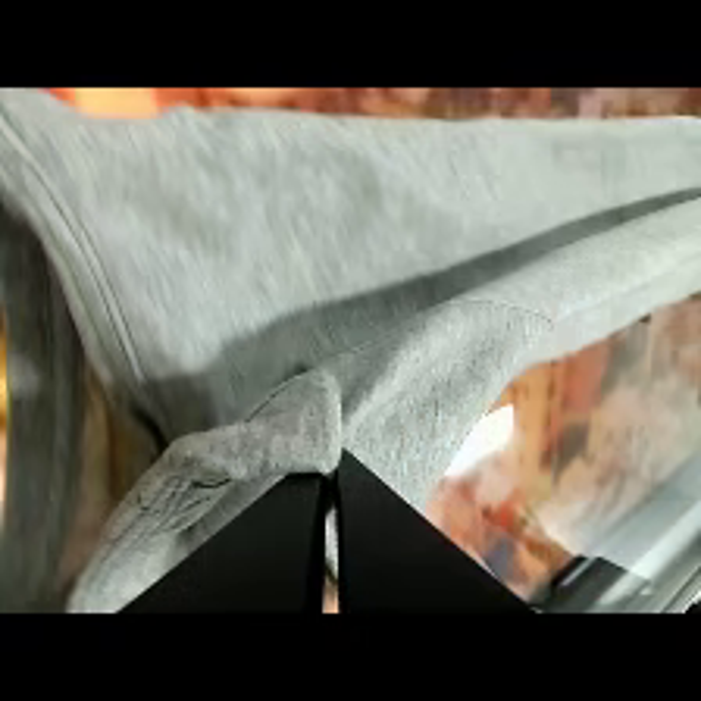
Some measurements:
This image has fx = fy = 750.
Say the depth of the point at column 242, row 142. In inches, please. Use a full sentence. Seen from the camera, the point at column 242, row 142 lies at a depth of 9.3 inches.
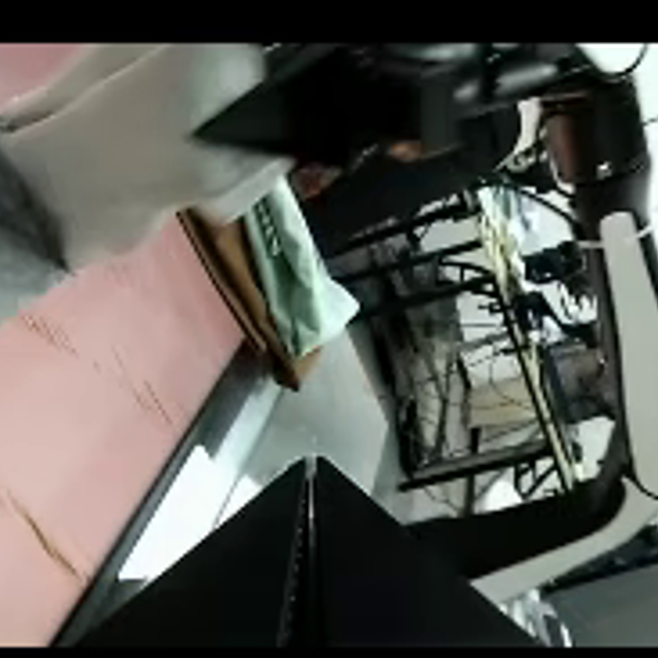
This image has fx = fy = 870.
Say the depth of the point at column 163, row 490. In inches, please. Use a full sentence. Seen from the camera, the point at column 163, row 490 lies at a depth of 27.3 inches.
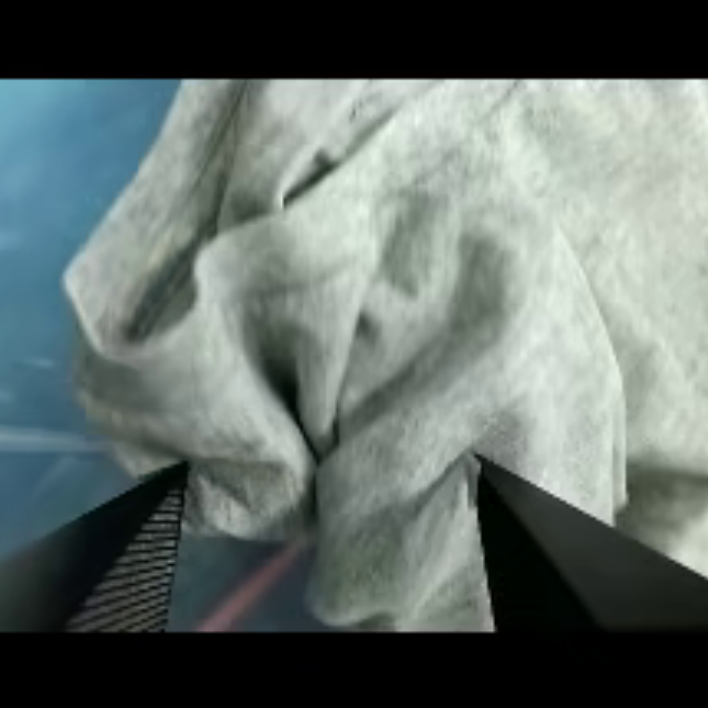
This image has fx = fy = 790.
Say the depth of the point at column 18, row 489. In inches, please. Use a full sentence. Seen from the camera, the point at column 18, row 489 lies at a depth of 6.0 inches.
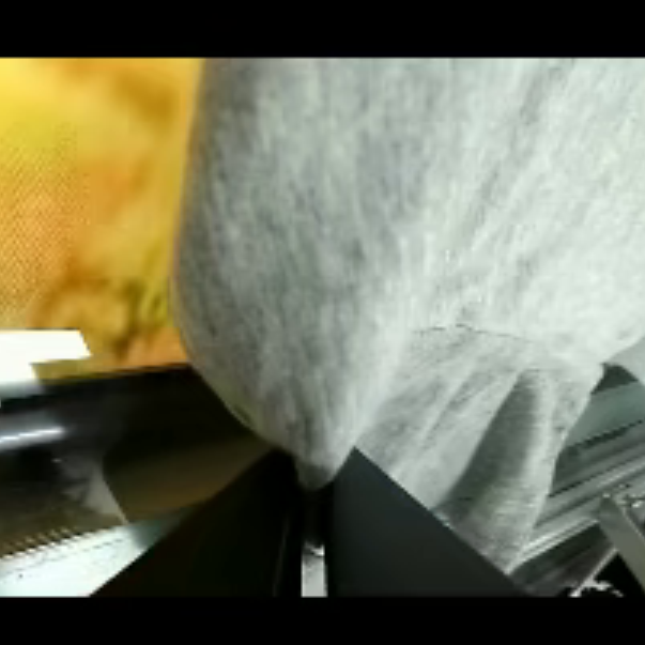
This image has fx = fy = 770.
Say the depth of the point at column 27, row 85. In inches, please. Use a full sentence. Seen from the camera, the point at column 27, row 85 lies at a depth of 4.6 inches.
